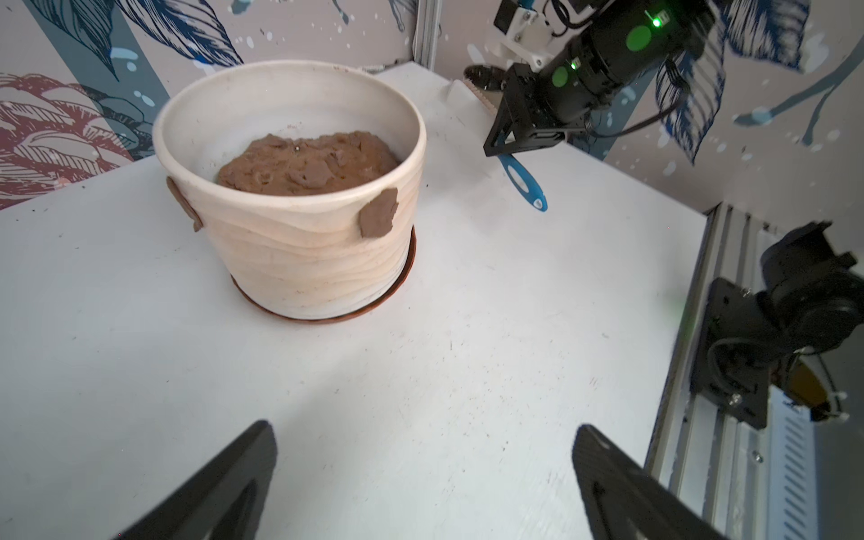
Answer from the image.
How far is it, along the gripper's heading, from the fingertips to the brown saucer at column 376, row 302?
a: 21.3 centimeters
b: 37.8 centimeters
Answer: a
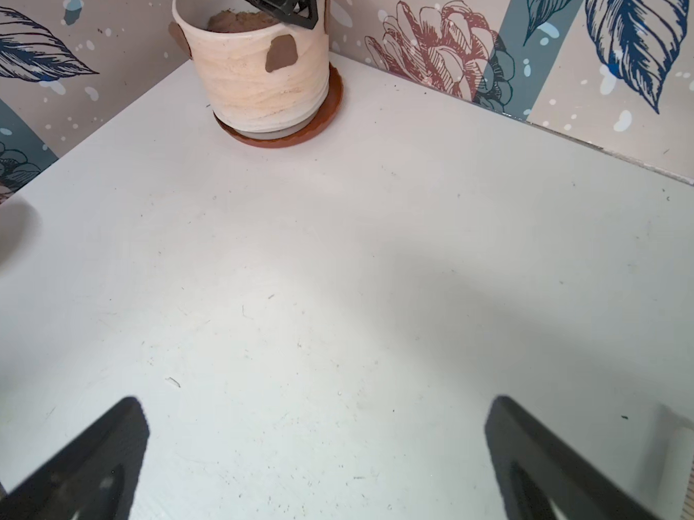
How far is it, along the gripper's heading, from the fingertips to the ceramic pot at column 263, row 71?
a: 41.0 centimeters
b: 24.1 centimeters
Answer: a
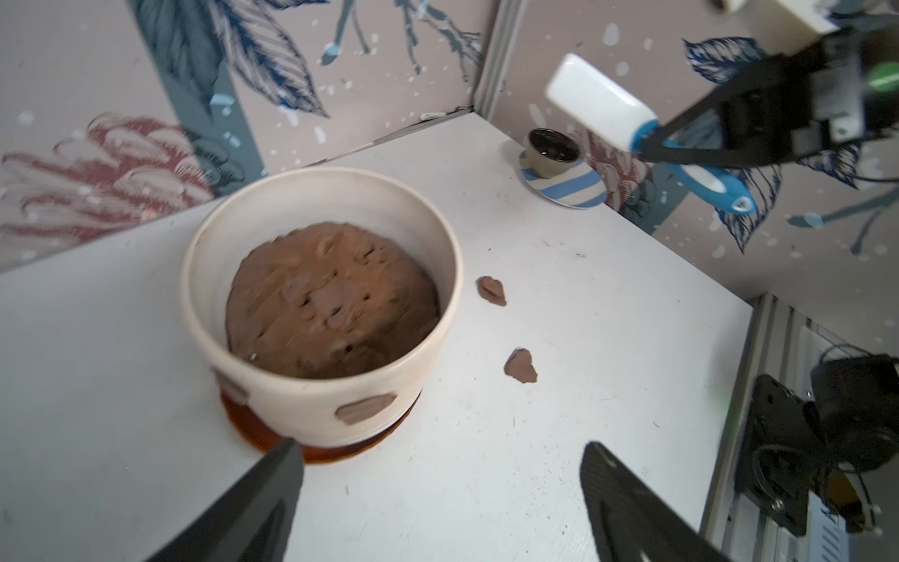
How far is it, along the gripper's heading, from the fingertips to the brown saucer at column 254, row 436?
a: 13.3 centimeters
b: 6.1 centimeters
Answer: a
